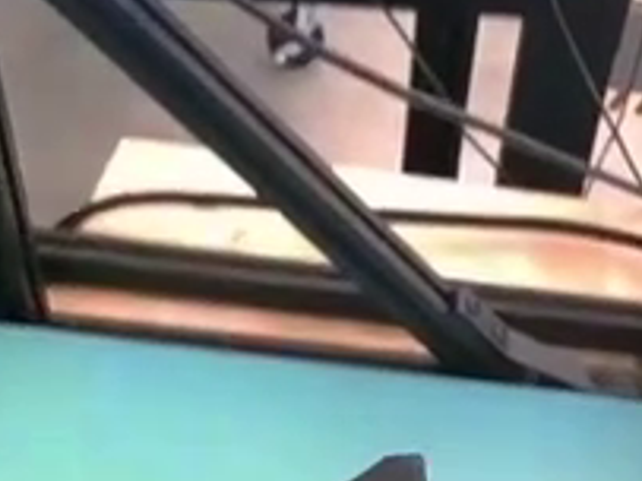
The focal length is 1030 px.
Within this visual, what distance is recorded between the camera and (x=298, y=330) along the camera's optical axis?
19.37 inches

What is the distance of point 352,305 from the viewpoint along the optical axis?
496 millimetres

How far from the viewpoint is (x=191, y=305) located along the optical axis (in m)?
0.505

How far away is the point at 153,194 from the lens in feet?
1.845

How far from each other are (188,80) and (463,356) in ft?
0.521

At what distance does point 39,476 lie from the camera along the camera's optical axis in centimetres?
43.7

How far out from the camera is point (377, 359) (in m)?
0.475

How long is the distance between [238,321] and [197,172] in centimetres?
11.9

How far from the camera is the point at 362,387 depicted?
1.528ft

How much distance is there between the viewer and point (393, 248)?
1.387ft

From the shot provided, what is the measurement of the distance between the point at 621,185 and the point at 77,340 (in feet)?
1.032

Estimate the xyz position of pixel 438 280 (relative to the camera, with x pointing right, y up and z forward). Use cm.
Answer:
(5.0, -1.7, 43.3)

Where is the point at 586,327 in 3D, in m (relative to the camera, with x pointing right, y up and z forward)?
(0.130, -0.042, 0.487)

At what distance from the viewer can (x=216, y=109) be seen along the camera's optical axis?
391 millimetres

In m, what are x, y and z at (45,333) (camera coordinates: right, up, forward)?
(-0.117, -0.042, 0.484)
